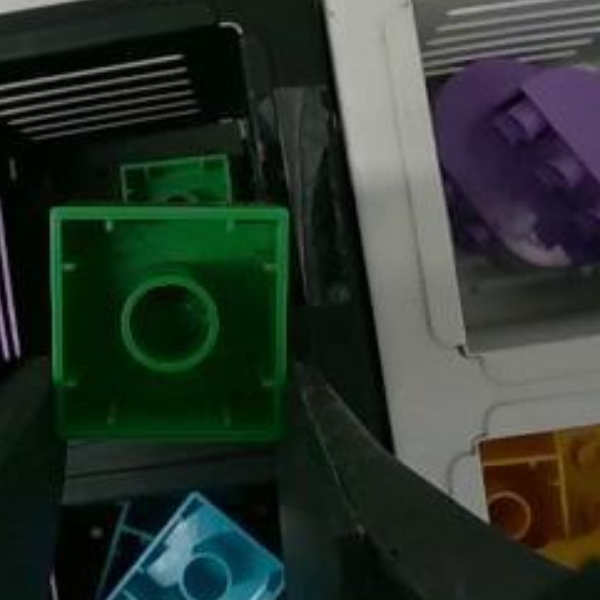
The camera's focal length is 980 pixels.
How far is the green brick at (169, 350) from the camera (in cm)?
14.2
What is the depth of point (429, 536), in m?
0.082
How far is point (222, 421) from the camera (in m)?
0.141
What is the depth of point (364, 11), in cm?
19.9
